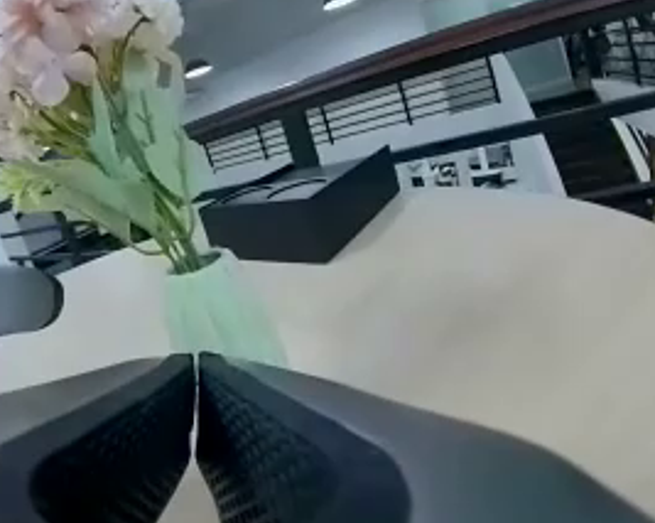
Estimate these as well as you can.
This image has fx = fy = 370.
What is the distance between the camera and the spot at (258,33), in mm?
The spot at (258,33) sits about 4587 millimetres away.
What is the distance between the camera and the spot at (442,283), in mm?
The spot at (442,283) sits about 350 millimetres away.
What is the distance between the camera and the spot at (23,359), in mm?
The spot at (23,359) sits about 351 millimetres away.
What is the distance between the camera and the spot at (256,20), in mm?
The spot at (256,20) sits about 4433 millimetres away.
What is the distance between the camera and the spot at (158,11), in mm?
The spot at (158,11) sits about 139 millimetres away.
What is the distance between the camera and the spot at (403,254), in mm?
The spot at (403,254) sits about 421 millimetres away.
